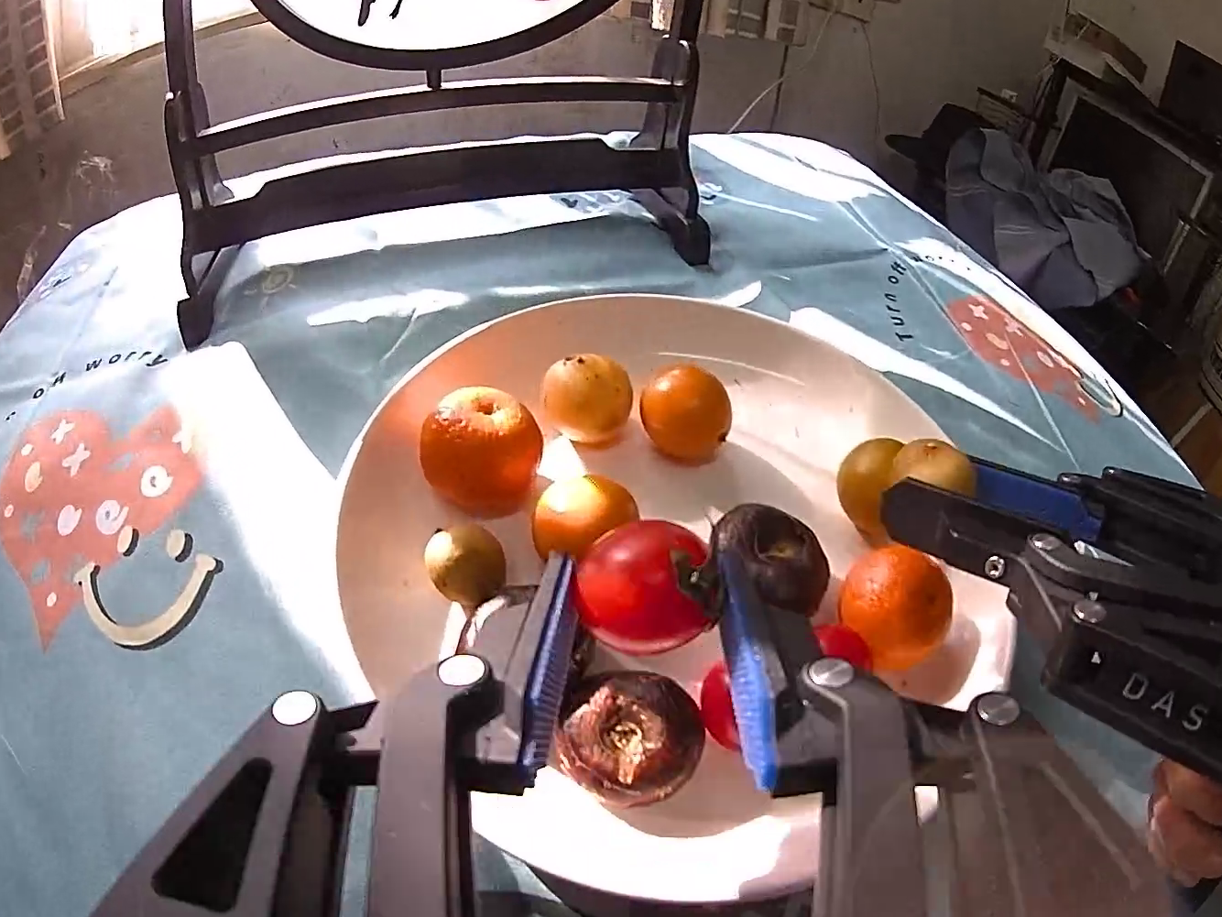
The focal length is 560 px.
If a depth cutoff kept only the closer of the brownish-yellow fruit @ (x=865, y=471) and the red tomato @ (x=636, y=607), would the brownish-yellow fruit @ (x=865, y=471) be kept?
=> no
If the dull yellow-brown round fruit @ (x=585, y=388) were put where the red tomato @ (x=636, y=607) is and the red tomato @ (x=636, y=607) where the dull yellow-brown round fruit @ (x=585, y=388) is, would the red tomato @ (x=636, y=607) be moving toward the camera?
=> no
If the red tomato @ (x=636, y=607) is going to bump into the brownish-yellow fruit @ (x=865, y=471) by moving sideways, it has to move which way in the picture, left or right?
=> right
